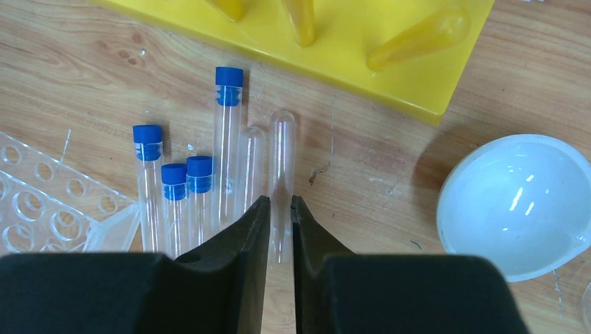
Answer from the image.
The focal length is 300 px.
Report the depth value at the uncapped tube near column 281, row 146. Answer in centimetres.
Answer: around 14.8 cm
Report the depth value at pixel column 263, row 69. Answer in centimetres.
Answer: around 14.3 cm
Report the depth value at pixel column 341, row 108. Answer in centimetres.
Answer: around 14.4 cm
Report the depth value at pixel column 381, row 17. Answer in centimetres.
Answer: around 12.1 cm
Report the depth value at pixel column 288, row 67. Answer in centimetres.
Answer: around 13.6 cm
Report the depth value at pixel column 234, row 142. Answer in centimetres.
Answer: around 15.2 cm
